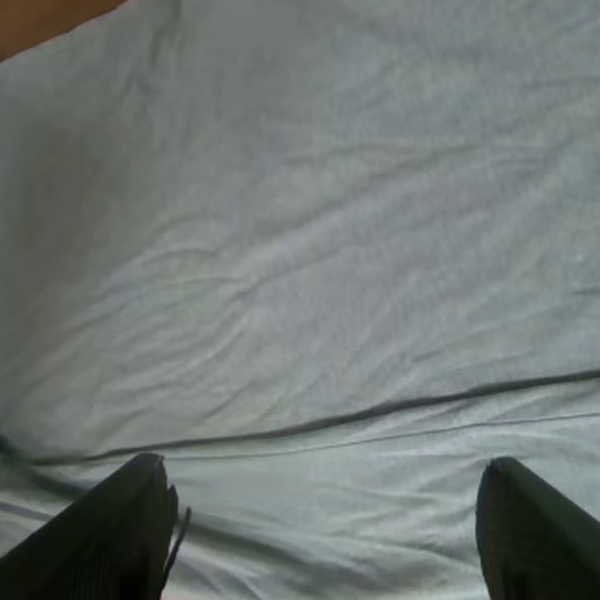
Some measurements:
**Question:** Looking at the gripper, is the fabric at x=347, y=233 off to its left or its right?
**Answer:** right

**Question:** Distance from the jaw tips to the fabric at x=347, y=233 along the approach axis in mm? Just the number.
**Answer:** 216

